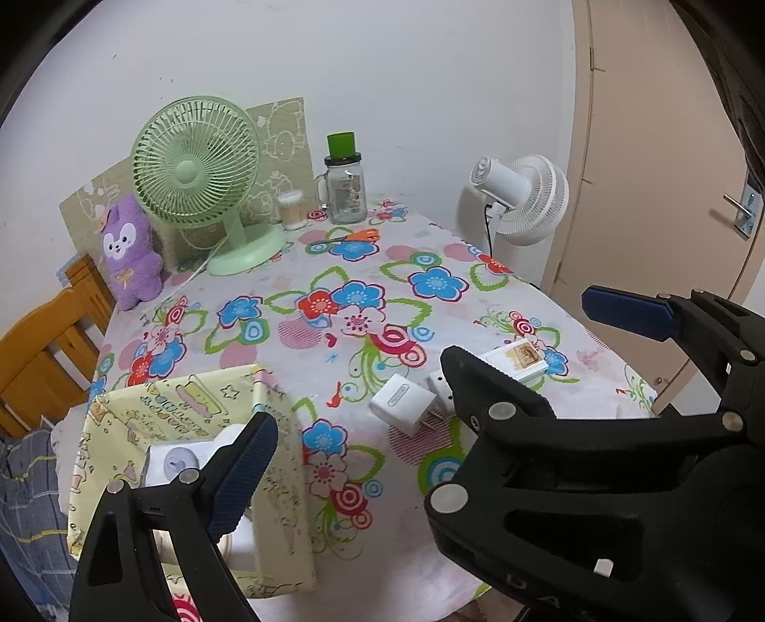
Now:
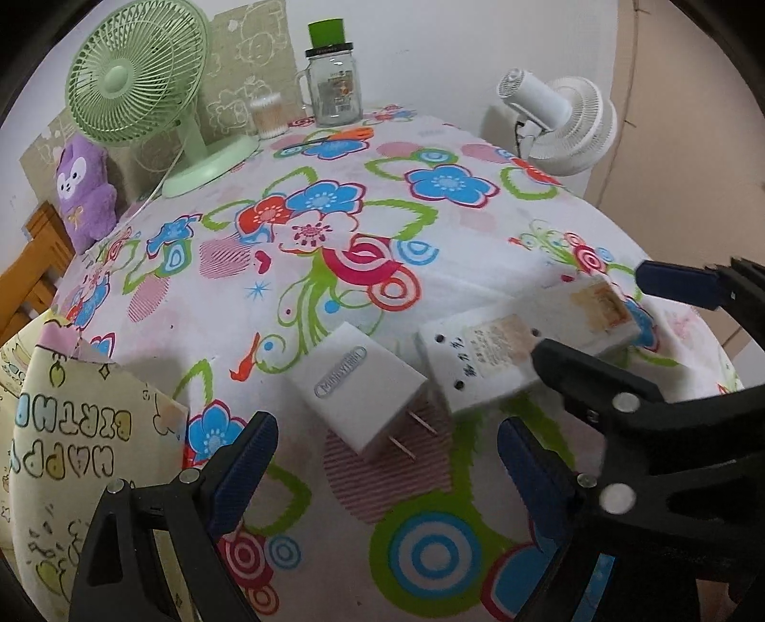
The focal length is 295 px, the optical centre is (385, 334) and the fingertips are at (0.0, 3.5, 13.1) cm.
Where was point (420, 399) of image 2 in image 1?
[433, 405]
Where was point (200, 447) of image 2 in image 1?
[313, 444]
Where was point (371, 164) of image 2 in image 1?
[384, 267]
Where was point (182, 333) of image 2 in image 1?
[284, 382]
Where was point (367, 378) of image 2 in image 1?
[410, 397]
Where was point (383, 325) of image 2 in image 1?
[410, 375]
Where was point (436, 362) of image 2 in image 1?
[439, 389]
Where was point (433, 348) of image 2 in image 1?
[437, 383]
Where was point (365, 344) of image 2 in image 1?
[407, 382]
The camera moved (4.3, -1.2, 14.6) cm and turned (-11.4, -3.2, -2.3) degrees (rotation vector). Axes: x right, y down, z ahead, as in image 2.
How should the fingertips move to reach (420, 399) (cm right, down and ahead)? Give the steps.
Same point in image 1: (433, 405)
Lens distortion: small
With the camera's turn undone = (433, 405) rotated by (11.4, 3.2, 2.3) degrees = (447, 348)
Shift in y = 348 - 399 = -51 px
Pixels from centre = 348 - 334 = 14 px
Depth = (focal length * move down - pixels from centre * move ahead) / shift = (295 * (-1.2) - 14 * 14.6) / (-51) = (-354 - 204.4) / (-51) = -558.4 / (-51) = 10.9 cm
Right of the camera = (x - centre x) * depth / focal length = (420 - 385) * 10.9 / 295 = 1.3 cm
Down from the camera = (y - centre y) * depth / focal length = (399 - 334) * 10.9 / 295 = 2.4 cm
From the fingertips = (right, down, depth) - fingertips = (1.3, 2.4, 10.9) - (0.0, 3.5, 13.1) = (1.3, -1.1, -2.2) cm
Would the fingertips close on that exact spot? maybe
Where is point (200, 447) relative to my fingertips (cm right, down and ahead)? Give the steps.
Same point in image 1: (313, 444)
Lens distortion: too large to triangulate
Depth ≈ 12.3 cm
Right of the camera ≈ -9.6 cm
Down from the camera ≈ 5.8 cm
From the fingertips = (right, down, depth) - fingertips = (-9.6, 5.8, 12.3) - (0.0, 3.5, 13.1) = (-9.6, 2.3, -0.8) cm
Would the fingertips close on that exact spot? no
